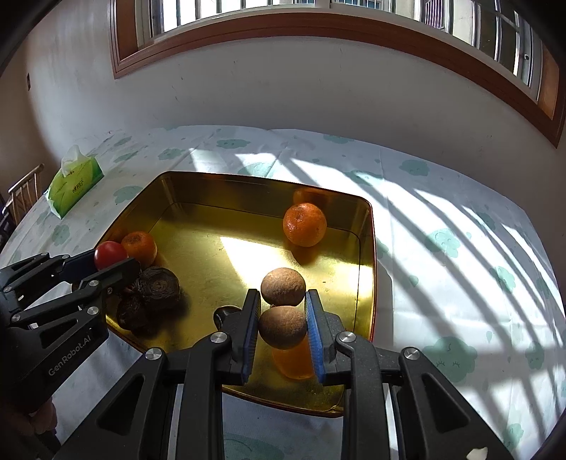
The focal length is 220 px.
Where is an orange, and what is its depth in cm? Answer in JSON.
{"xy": [303, 221], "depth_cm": 19.2}
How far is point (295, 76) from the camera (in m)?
0.419
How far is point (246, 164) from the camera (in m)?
0.323
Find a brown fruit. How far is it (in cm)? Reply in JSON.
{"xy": [283, 286], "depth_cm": 11.4}
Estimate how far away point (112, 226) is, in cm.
16.8
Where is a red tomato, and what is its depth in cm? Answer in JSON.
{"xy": [109, 253], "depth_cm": 12.8}
